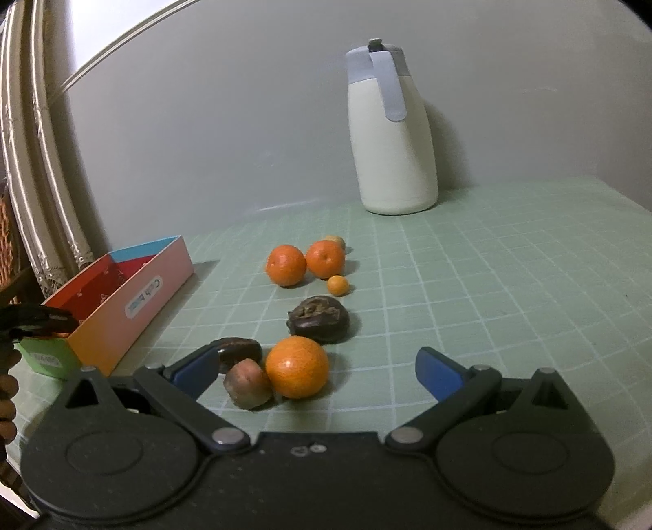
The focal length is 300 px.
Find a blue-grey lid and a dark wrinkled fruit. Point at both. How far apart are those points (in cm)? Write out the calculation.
Blue-grey lid: at (360, 66), depth ≈ 36.8 cm
Dark wrinkled fruit: at (318, 319), depth ≈ 22.1 cm
Offset across the image ≈ 34.9 cm
Depth offset = 36.8 − 22.1 = 14.7 cm
Straight-line distance = √(offset across the image² + depth offset²) = √(34.9² + 14.7²) = 37.9 cm
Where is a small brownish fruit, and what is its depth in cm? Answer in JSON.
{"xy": [246, 382], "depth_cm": 17.3}
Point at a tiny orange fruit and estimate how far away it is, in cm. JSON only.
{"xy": [337, 284], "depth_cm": 28.3}
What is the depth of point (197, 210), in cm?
65.3
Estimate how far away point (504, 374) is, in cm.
16.0
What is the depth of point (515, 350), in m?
0.173
